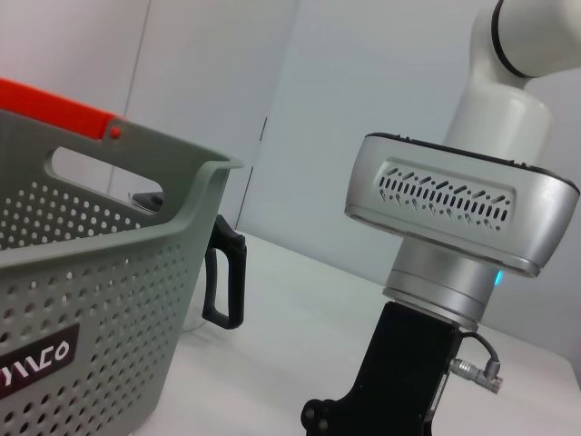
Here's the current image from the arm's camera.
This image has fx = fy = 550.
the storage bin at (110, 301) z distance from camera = 0.277 m
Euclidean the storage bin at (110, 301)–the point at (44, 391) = 0.049 m
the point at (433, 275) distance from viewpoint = 0.311 m
